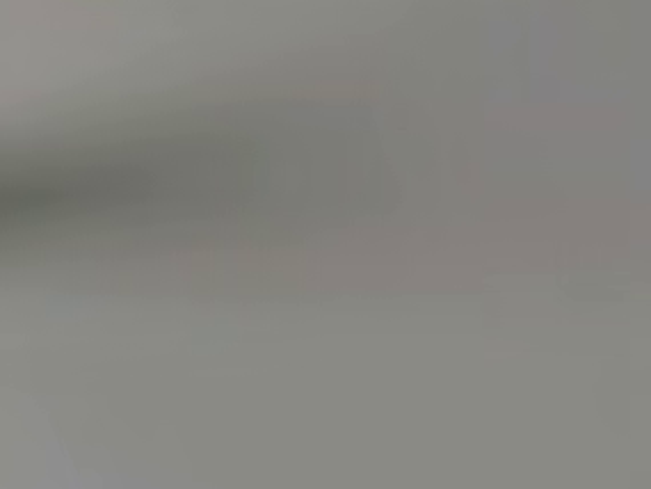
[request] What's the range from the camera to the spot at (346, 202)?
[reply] Approx. 21.7 inches
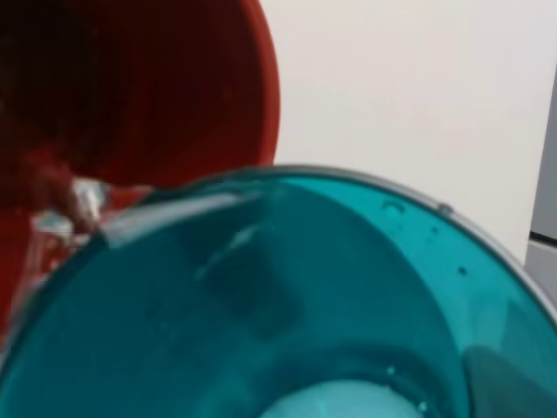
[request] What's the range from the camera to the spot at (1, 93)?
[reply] Approx. 6.5 inches
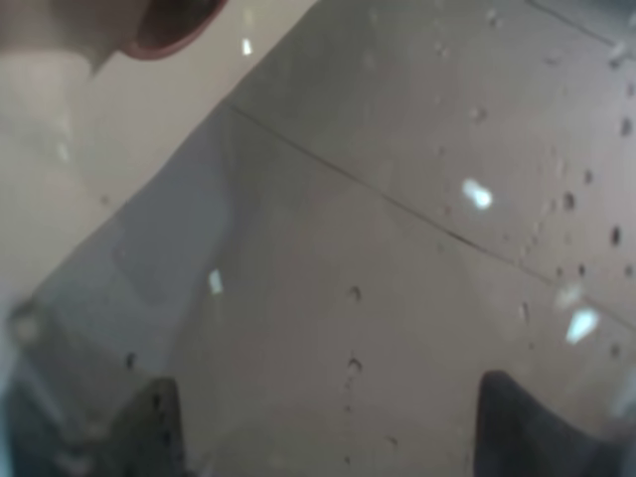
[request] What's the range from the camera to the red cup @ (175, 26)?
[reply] Approx. 6.8 inches
